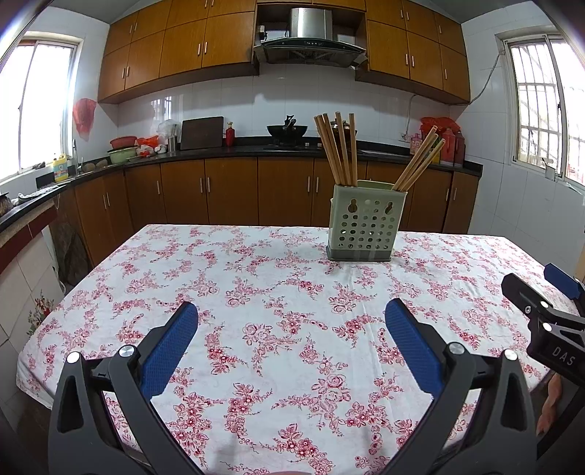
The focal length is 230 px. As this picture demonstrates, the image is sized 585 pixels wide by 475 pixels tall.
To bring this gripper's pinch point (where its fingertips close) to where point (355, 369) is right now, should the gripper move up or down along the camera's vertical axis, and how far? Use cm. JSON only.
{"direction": "down", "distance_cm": 10.8}

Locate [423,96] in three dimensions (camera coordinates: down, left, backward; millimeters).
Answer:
(-1459, -1360, -1694)

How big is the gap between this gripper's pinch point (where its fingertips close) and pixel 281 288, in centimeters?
21.6

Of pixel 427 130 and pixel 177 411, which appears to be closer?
pixel 177 411

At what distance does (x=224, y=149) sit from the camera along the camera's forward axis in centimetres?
160.1

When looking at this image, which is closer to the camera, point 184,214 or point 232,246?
point 232,246

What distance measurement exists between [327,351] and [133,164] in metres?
1.899

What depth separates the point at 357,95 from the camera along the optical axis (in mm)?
1751

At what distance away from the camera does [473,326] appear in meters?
0.240

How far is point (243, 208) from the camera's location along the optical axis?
1597 mm

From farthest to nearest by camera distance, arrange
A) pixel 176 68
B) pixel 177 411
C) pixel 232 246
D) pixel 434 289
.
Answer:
pixel 176 68
pixel 232 246
pixel 434 289
pixel 177 411

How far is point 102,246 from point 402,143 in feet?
9.117

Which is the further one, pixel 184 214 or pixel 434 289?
pixel 184 214

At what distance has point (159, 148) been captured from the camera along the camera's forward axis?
1799mm

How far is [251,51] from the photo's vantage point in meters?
1.277

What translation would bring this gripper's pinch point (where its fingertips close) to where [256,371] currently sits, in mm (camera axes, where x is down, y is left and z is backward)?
(105, 37, -74)

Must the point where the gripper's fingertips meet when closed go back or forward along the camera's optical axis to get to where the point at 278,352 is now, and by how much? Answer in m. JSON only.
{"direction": "forward", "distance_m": 0.100}

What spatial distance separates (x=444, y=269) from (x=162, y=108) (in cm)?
252.6

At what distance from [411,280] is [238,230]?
0.389 metres

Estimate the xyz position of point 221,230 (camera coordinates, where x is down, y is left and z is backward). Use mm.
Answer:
(-17, 169, -521)

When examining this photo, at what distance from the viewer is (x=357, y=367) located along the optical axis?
8.26 inches

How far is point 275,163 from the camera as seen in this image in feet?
4.823

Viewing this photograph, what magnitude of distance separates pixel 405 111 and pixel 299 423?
8.016ft

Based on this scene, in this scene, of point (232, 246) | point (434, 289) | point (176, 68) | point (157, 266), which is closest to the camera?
point (434, 289)

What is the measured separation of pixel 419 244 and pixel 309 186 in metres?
1.125

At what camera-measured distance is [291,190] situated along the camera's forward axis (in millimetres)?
1553

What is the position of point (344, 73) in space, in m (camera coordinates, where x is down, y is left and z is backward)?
(-1.537, -0.490, -1.661)
